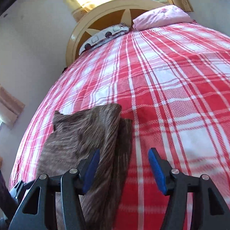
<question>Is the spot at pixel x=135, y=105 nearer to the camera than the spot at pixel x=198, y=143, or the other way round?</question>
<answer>spot at pixel x=198, y=143</answer>
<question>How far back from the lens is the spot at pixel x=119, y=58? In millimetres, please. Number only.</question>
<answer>417</answer>
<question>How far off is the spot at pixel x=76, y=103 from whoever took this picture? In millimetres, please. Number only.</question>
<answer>342</answer>
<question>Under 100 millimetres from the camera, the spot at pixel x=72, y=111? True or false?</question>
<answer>false</answer>
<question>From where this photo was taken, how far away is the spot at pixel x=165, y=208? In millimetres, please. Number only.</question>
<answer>73</answer>
